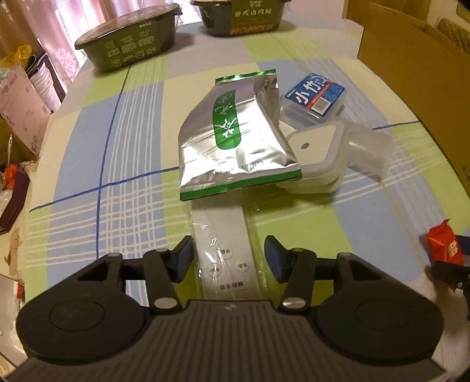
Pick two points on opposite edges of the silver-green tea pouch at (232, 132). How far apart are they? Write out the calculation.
True size: about 7.7 cm
Edge pixels: (178, 143), (278, 124)
Size in pixels = sqrt((278 - 178)^2 + (143 - 124)^2) = 102 px
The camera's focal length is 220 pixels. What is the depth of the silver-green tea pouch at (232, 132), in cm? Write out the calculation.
Depth = focal length * true size / size in pixels = 220 * 7.7 / 102 = 16.6 cm
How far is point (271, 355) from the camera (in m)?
0.04
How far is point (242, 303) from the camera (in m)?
0.06
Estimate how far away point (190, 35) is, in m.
0.39
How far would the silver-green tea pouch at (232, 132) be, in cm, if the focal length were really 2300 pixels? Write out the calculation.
Depth = focal length * true size / size in pixels = 2300 * 7.7 / 102 = 173.6 cm
